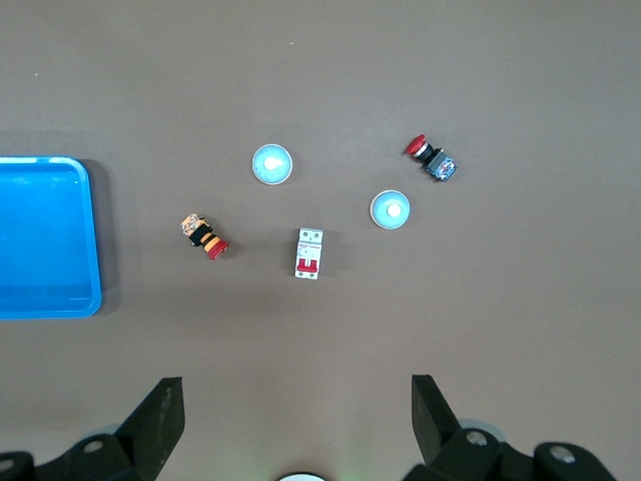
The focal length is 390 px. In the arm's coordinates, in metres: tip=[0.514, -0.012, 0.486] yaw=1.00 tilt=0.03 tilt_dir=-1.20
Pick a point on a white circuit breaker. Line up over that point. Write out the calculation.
White circuit breaker: at (310, 237)
Where the gripper would land: (318, 240)
Gap right in the image: about -0.012 m
Gap up in the image: about 0.003 m
Image right, in the arm's axes = (cos(yaw), sin(yaw)) = (cos(1.00), sin(1.00)) = (0.540, 0.841)
Image up, in the arm's axes = (-sin(yaw), cos(yaw)) = (-0.841, 0.540)
Move = gap right * image right + gap up * image up = -0.012 * (0.540, 0.841) + 0.003 * (-0.841, 0.540) = (-0.009, -0.008) m
New position = tip + move = (0.514, -0.012) + (-0.009, -0.008) = (0.505, -0.020) m
Distance to move = sqrt((-0.009)^2 + (-0.008)^2) = 0.012 m
Lined up before the move (within 0.02 m)? 0.012 < 0.02, so yes
